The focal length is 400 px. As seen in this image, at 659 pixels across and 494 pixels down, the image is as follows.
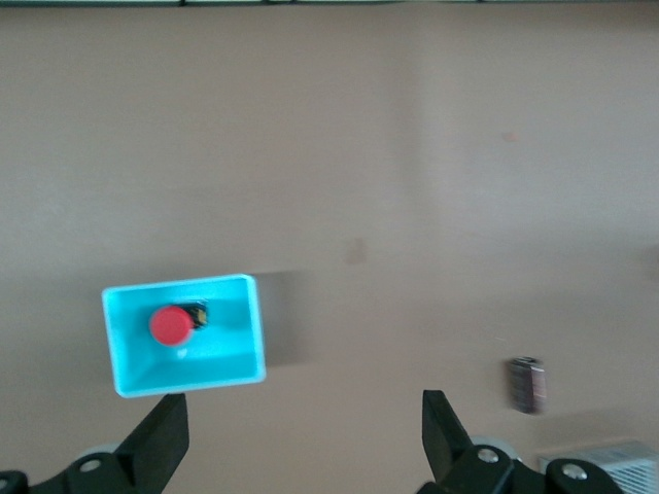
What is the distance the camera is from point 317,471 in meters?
0.495

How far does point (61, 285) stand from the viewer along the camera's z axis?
18.07 inches

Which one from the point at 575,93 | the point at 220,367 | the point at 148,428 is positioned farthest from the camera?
the point at 575,93

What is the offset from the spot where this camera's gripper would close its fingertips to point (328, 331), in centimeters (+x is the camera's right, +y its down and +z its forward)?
(0.6, 3.5, 32.0)

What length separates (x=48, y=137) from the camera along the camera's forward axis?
1.460 feet

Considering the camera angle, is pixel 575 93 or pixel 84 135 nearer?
pixel 84 135

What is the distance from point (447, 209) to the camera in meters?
0.482

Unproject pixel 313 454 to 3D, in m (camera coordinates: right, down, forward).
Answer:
(-0.024, 0.252, 0.493)

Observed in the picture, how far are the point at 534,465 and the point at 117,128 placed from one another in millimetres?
659

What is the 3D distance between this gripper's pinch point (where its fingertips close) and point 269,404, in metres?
0.351

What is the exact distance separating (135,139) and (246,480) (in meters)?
0.429

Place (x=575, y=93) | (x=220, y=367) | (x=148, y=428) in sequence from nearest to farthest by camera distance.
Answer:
(x=148, y=428) < (x=220, y=367) < (x=575, y=93)

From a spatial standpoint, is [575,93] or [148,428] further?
[575,93]

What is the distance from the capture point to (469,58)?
0.470 metres

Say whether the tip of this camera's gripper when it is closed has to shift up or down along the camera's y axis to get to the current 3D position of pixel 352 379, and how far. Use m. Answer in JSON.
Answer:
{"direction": "down", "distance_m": 0.095}

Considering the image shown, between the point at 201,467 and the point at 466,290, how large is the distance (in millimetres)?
392

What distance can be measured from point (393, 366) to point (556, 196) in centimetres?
29.2

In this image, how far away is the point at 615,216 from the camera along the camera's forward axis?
49.7 centimetres

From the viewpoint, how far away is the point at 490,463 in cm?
10.1

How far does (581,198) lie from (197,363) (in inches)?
19.93

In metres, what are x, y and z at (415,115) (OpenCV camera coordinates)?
(0.098, -0.161, 0.471)

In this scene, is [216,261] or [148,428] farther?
[216,261]

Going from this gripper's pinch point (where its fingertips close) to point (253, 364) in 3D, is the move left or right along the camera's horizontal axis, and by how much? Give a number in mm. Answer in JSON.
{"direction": "left", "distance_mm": 77}

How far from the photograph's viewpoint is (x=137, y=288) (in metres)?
0.429

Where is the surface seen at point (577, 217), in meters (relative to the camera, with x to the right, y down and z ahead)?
(0.305, -0.042, 0.494)

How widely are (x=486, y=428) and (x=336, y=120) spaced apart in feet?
1.402

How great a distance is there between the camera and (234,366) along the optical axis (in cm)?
44.5
